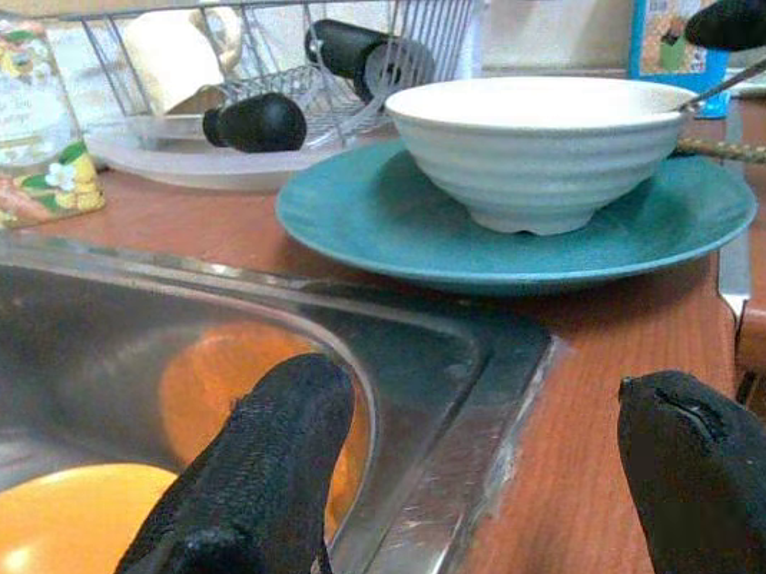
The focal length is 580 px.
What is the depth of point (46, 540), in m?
0.31
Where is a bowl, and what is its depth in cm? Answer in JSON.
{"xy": [534, 152], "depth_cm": 24.3}
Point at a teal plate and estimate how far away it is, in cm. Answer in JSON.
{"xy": [365, 209], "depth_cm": 33.1}
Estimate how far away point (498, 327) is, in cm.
24.1
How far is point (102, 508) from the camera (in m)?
0.34
